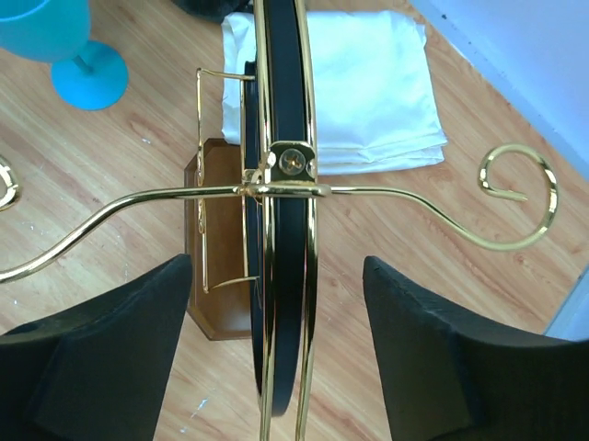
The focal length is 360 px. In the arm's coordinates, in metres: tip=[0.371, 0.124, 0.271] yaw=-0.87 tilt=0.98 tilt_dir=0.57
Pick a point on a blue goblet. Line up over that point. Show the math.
Blue goblet: at (46, 31)
Where the gripper would land: (276, 265)
Gap right in the picture ≈ -0.141 m
Gap up in the picture ≈ 0.151 m
Picture right, in the arm's axes = (cos(yaw), sin(yaw)) = (cos(-0.87), sin(-0.87)) = (0.645, -0.764)
Picture up, in the arm's axes = (-sin(yaw), cos(yaw)) = (0.764, 0.645)
Move = gap right × picture right + gap up × picture up = -0.141 × (0.645, -0.764) + 0.151 × (0.764, 0.645) = (0.024, 0.205) m
Target = tip + move = (0.371, 0.124) + (0.024, 0.205) = (0.395, 0.329) m
Length of the move = √(0.024² + 0.205²) = 0.206 m
Lined up already (within 0.02 m)? 0.206 ≥ 0.02, so no
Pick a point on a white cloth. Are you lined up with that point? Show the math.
White cloth: at (375, 103)
Where the gripper would land: (276, 265)
Gap right in the picture ≈ 0.148 m
Gap up in the picture ≈ 0.176 m
Picture right, in the arm's axes = (cos(yaw), sin(yaw)) = (cos(-0.87), sin(-0.87)) = (0.645, -0.764)
Picture up, in the arm's axes = (-sin(yaw), cos(yaw)) = (0.764, 0.645)
Move = gap right × picture right + gap up × picture up = 0.148 × (0.645, -0.764) + 0.176 × (0.764, 0.645) = (0.230, 0.000) m
Target = tip + move = (0.371, 0.124) + (0.230, 0.000) = (0.601, 0.124) m
Length of the move = √(0.230² + 0.000²) = 0.230 m
Lined up (within 0.02 m)? 0.230 ≥ 0.02, so no
